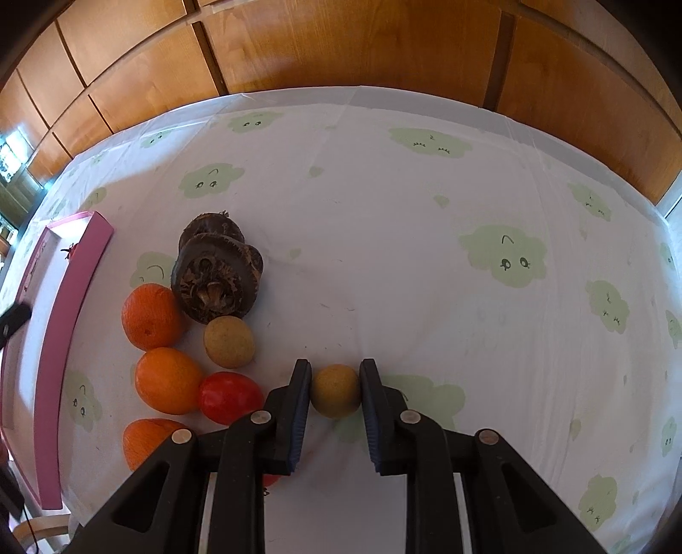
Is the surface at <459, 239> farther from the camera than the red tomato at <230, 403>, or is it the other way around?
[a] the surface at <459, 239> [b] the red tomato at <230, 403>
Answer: [a] the surface at <459, 239>
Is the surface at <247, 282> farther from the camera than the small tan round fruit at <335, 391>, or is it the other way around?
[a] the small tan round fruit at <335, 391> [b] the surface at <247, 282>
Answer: [b] the surface at <247, 282>
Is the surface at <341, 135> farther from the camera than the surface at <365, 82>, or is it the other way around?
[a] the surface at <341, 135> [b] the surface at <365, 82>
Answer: [b] the surface at <365, 82>
